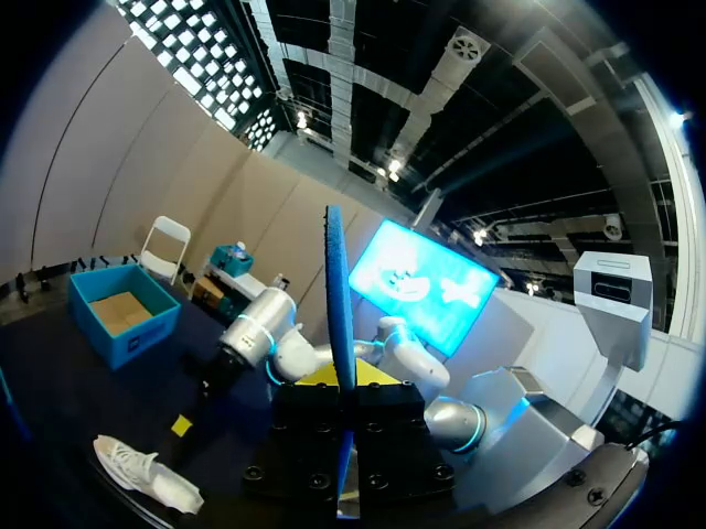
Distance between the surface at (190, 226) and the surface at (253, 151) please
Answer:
around 1.21 meters
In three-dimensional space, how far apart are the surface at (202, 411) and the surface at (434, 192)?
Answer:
around 6.63 meters
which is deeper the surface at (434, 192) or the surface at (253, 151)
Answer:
the surface at (434, 192)
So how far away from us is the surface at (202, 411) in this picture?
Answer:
around 0.50 meters
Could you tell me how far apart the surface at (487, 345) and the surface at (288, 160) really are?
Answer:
around 7.88 meters
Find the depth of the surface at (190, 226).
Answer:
around 2.33 meters
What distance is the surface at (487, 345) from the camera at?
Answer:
around 2.11 meters
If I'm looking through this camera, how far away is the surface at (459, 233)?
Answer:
around 7.08 meters
